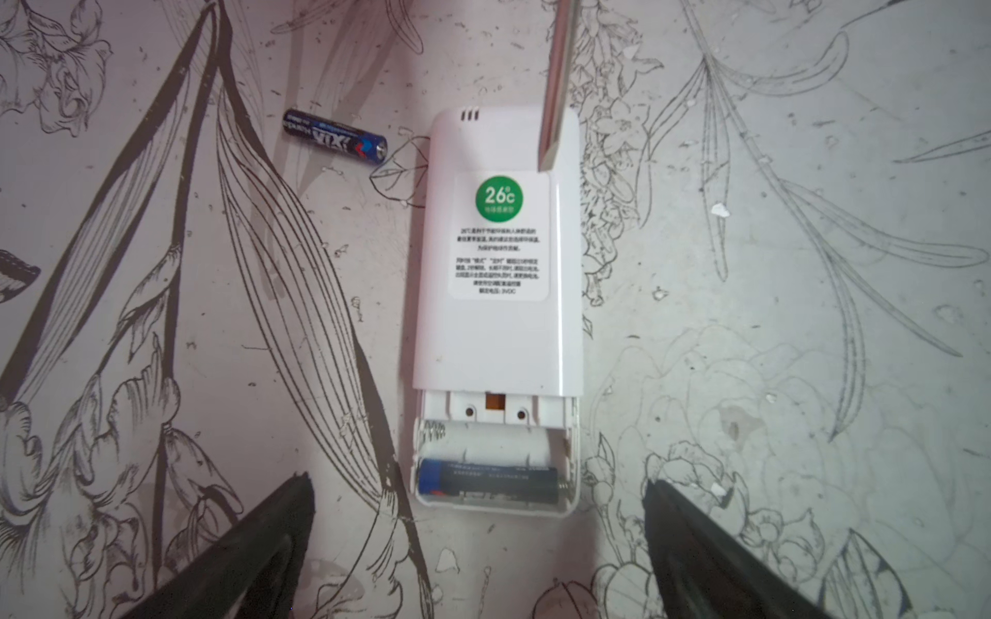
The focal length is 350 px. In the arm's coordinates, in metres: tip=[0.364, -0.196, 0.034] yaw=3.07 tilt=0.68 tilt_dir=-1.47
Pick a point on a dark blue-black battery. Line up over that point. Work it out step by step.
Dark blue-black battery: at (328, 134)
Spot straight below the gripper: (480, 484)
Offset right in the image ≈ -0.058 m
Offset up in the image ≈ 0.118 m
Image right, in the arm's axes = (cos(yaw), sin(yaw)) = (cos(3.07), sin(3.07)) = (-0.997, 0.072)
Image up, in the arm's axes = (-sin(yaw), cos(yaw)) = (-0.072, -0.997)
Move = offset right * image right + offset up * image up = -0.058 * (-0.997, 0.072) + 0.118 * (-0.072, -0.997) = (0.049, -0.122) m
Target = tip + move = (0.364, -0.196) + (0.049, -0.122) = (0.413, -0.318) m
Length of the move = sqrt(0.049^2 + (-0.122)^2) = 0.131 m
Lined up to begin with (within 0.02 m)? 0.131 >= 0.02, so no
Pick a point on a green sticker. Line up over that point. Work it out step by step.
Green sticker: at (500, 194)
Spot straight below the gripper: (480, 484)
Offset right in the image ≈ 0.009 m
Offset up in the image ≈ 0.087 m
Image right, in the arm's axes = (cos(yaw), sin(yaw)) = (cos(3.07), sin(3.07)) = (-0.997, 0.072)
Image up, in the arm's axes = (-sin(yaw), cos(yaw)) = (-0.072, -0.997)
Move = offset right * image right + offset up * image up = 0.009 * (-0.997, 0.072) + 0.087 * (-0.072, -0.997) = (-0.015, -0.086) m
Target = tip + move = (0.364, -0.196) + (-0.015, -0.086) = (0.349, -0.282) m
Length of the move = sqrt((-0.015)^2 + (-0.086)^2) = 0.087 m
Lined up to begin with (within 0.02 m)? 0.087 >= 0.02, so no
